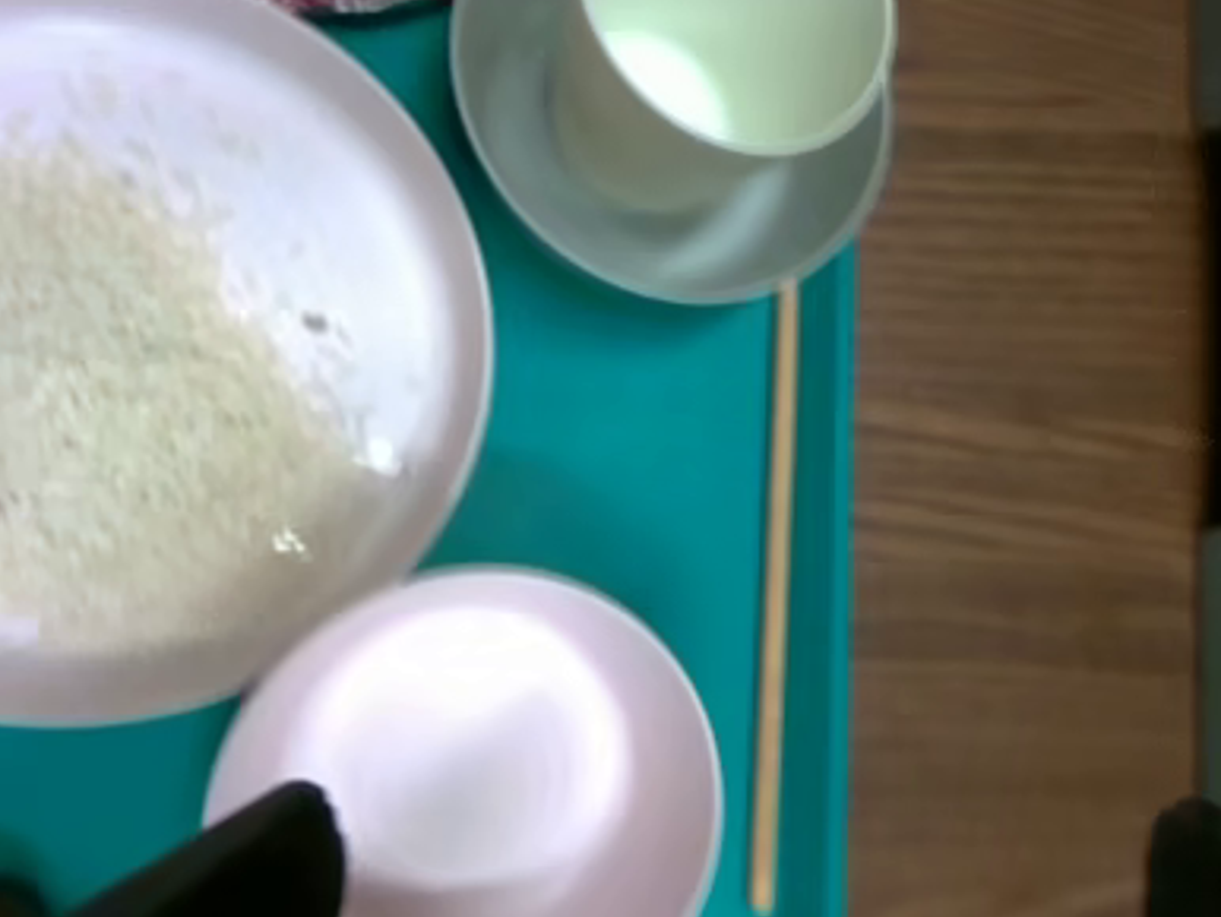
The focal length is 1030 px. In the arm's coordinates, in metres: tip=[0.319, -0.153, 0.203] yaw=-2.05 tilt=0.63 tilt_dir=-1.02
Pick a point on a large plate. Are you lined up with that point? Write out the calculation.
Large plate: at (352, 191)
Spot straight below the gripper: (499, 655)
Offset right in the picture ≈ -0.039 m
Offset up in the picture ≈ 0.123 m
Picture right, in the arm's axes = (cos(yaw), sin(yaw)) = (cos(-2.05), sin(-2.05)) = (-0.461, -0.887)
Picture up, in the arm's axes = (-sin(yaw), cos(yaw)) = (0.887, -0.461)
Move = offset right · picture right + offset up · picture up = -0.039 · (-0.461, -0.887) + 0.123 · (0.887, -0.461) = (0.127, -0.022) m
Goal = tip + move = (0.319, -0.153) + (0.127, -0.022) = (0.446, -0.175) m
Length of the move = √(0.127² + (-0.022)²) = 0.129 m
Lined up (within 0.02 m)? 0.129 ≥ 0.02, so no
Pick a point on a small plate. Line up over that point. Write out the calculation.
Small plate: at (479, 792)
Spot straight below the gripper: (499, 655)
Offset right in the picture ≈ -0.002 m
Offset up in the picture ≈ -0.037 m
Picture right, in the arm's axes = (cos(yaw), sin(yaw)) = (cos(-2.05), sin(-2.05)) = (-0.461, -0.887)
Picture up, in the arm's axes = (-sin(yaw), cos(yaw)) = (0.887, -0.461)
Move = offset right · picture right + offset up · picture up = -0.002 · (-0.461, -0.887) + (-0.037) · (0.887, -0.461) = (-0.032, 0.019) m
Goal = tip + move = (0.319, -0.153) + (-0.032, 0.019) = (0.287, -0.134) m
Length of the move = √((-0.032)² + 0.019²) = 0.037 m
Lined up already (within 0.02 m)? 0.037 ≥ 0.02, so no
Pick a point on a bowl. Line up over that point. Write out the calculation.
Bowl: at (539, 207)
Spot straight below the gripper: (499, 655)
Offset right in the picture ≈ 0.005 m
Offset up in the picture ≈ 0.114 m
Picture right, in the arm's axes = (cos(yaw), sin(yaw)) = (cos(-2.05), sin(-2.05)) = (-0.461, -0.887)
Picture up, in the arm's axes = (-sin(yaw), cos(yaw)) = (0.887, -0.461)
Move = offset right · picture right + offset up · picture up = 0.005 · (-0.461, -0.887) + 0.114 · (0.887, -0.461) = (0.099, -0.057) m
Goal = tip + move = (0.319, -0.153) + (0.099, -0.057) = (0.418, -0.210) m
Length of the move = √(0.099² + (-0.057)²) = 0.114 m
Lined up already (within 0.02 m)? 0.114 ≥ 0.02, so no
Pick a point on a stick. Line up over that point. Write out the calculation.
Stick: at (776, 589)
Spot straight below the gripper: (499, 655)
Offset right in the picture ≈ 0.087 m
Offset up in the picture ≈ 0.016 m
Picture right, in the arm's axes = (cos(yaw), sin(yaw)) = (cos(-2.05), sin(-2.05)) = (-0.461, -0.887)
Picture up, in the arm's axes = (-sin(yaw), cos(yaw)) = (0.887, -0.461)
Move = offset right · picture right + offset up · picture up = 0.087 · (-0.461, -0.887) + 0.016 · (0.887, -0.461) = (-0.026, -0.085) m
Goal = tip + move = (0.319, -0.153) + (-0.026, -0.085) = (0.293, -0.238) m
Length of the move = √((-0.026)² + (-0.085)²) = 0.089 m
Lined up already (within 0.02 m)? 0.089 ≥ 0.02, so no
